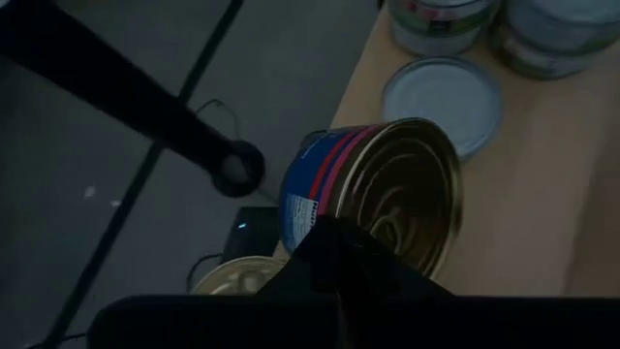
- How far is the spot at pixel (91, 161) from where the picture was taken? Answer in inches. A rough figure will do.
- 54 inches.
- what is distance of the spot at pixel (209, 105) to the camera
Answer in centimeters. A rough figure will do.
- Roughly 135 centimeters from the viewpoint.
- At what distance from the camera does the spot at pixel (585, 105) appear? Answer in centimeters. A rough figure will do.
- Depth: 24 centimeters.
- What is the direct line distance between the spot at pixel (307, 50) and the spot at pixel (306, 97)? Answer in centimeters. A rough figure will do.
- I get 22 centimeters.
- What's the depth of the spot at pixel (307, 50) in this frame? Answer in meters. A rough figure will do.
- Around 1.32 meters.
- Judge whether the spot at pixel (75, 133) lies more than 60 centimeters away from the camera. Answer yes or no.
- Yes
